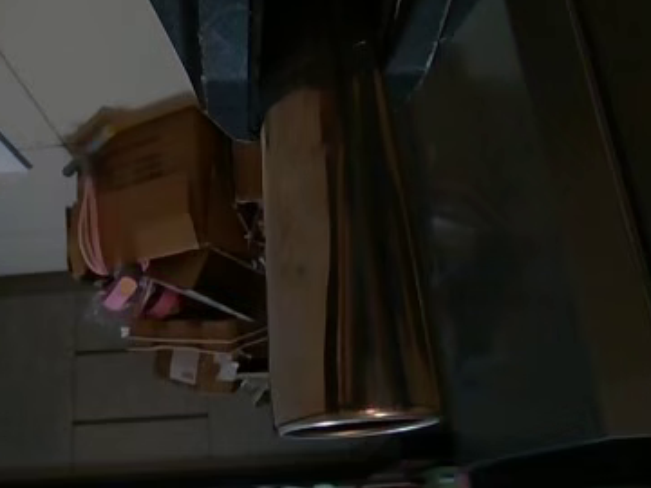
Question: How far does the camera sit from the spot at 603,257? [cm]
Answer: Around 55.0 cm.

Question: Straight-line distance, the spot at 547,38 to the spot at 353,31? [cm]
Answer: Around 57.8 cm.

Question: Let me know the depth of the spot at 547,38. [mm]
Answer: Around 610 mm.

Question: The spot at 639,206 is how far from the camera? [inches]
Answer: Around 22.2 in.

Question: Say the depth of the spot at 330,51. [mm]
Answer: Around 78 mm.

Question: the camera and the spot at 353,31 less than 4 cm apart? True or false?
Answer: False.

